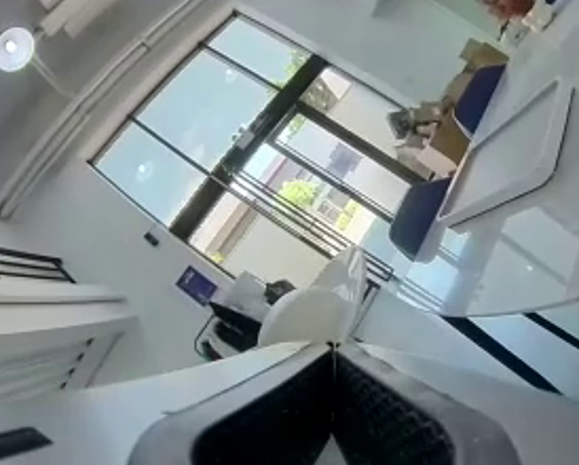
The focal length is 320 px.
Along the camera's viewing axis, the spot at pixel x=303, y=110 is 170.1 in out.
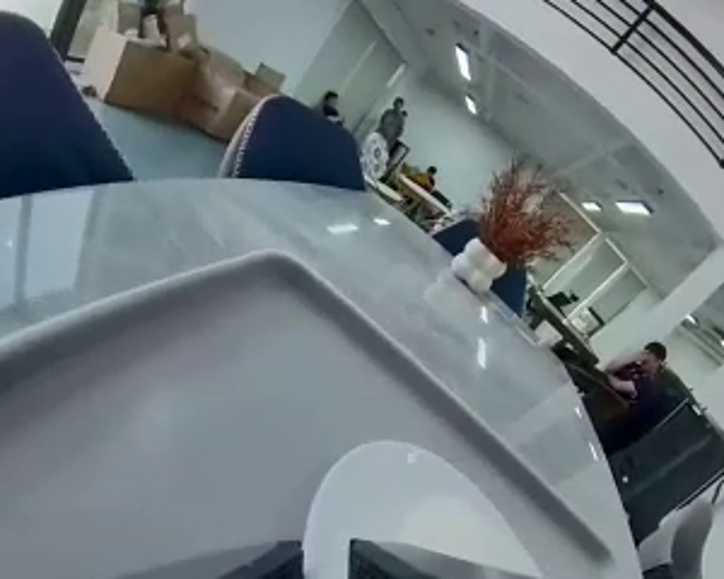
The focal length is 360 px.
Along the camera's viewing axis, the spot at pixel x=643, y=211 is 151.2 in out.
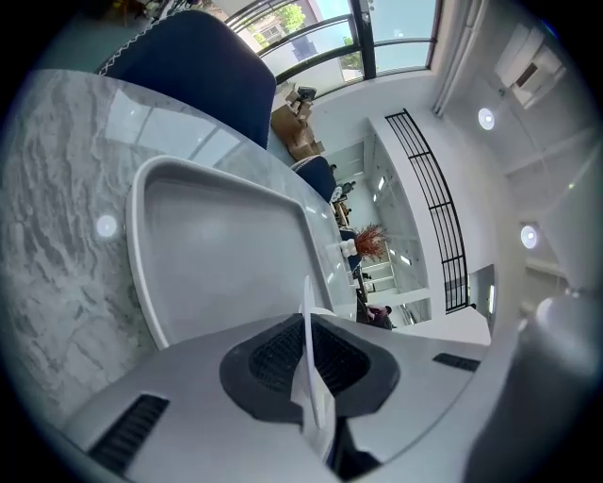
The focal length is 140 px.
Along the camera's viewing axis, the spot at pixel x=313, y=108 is 104.8 in out.
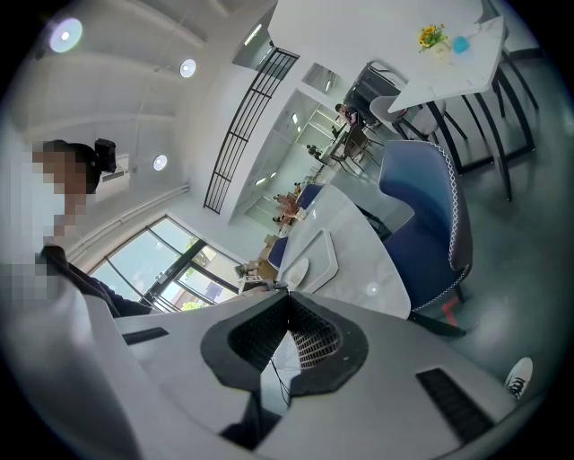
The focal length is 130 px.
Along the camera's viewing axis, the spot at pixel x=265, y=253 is 171.0 in out.
